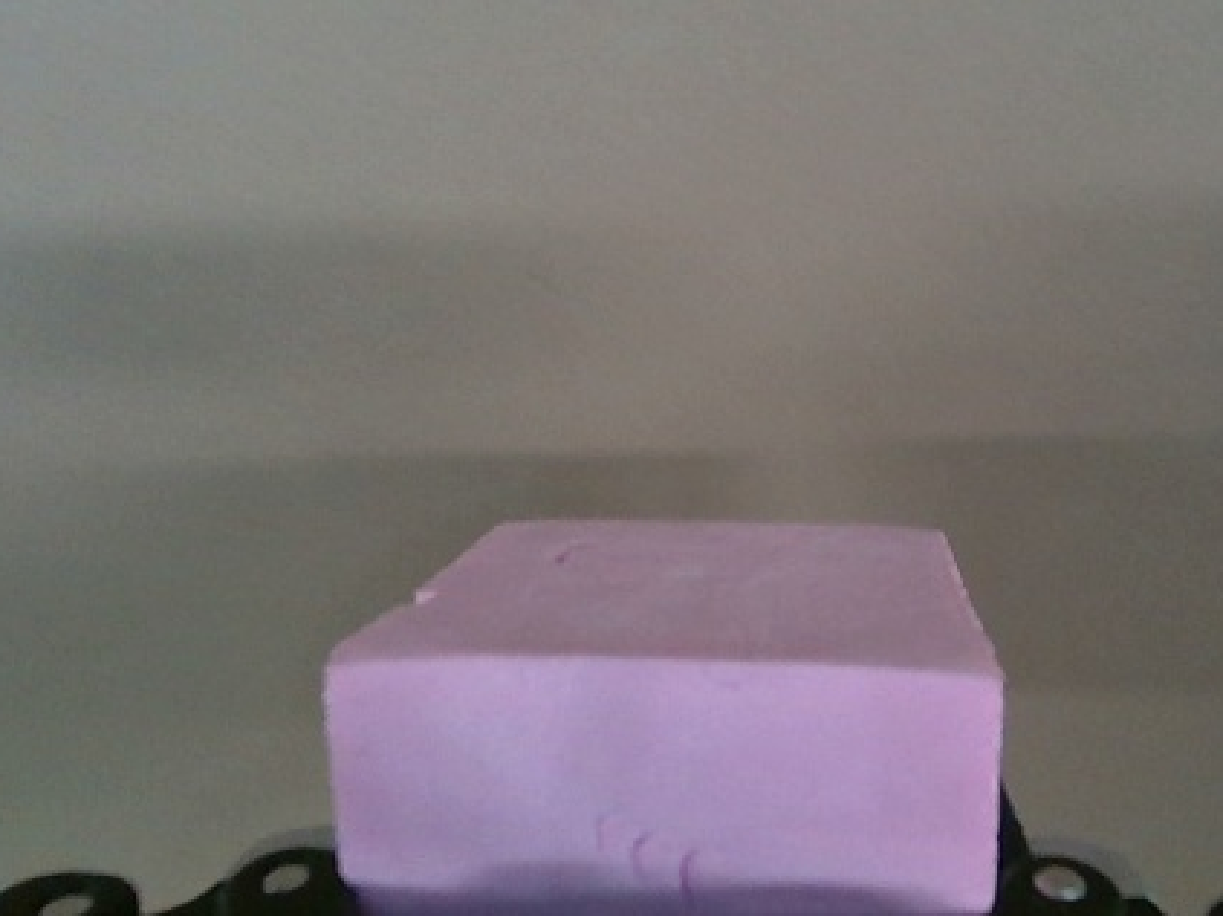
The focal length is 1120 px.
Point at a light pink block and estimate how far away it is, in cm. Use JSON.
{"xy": [614, 706], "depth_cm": 10.5}
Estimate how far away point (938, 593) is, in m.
0.133
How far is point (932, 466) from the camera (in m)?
0.244
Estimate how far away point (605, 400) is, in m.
0.244
